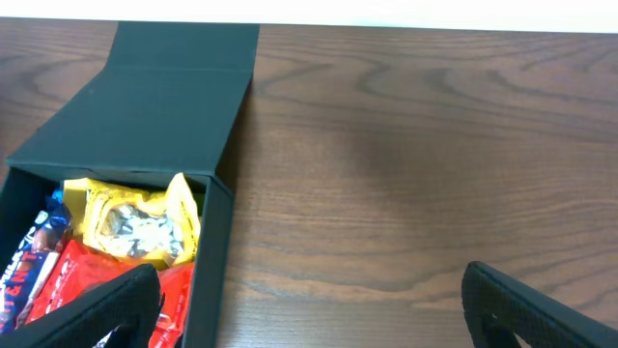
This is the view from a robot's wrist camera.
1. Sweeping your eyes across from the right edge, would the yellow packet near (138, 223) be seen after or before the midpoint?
after
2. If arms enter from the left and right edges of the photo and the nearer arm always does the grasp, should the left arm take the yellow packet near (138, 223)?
yes
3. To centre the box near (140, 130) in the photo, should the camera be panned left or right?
left
